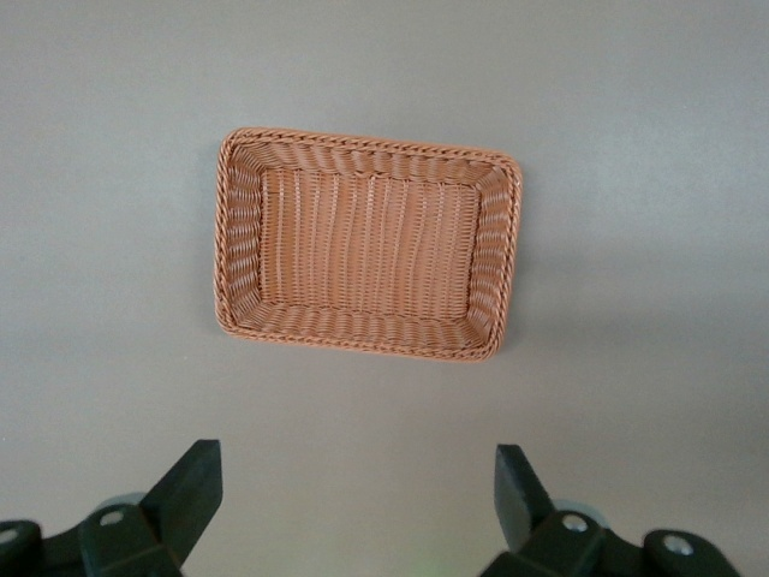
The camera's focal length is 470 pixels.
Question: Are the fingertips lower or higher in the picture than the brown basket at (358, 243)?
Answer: lower

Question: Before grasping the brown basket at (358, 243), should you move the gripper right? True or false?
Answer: false

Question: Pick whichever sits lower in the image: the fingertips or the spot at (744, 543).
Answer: the spot at (744, 543)

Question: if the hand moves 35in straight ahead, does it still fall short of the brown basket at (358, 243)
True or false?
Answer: false

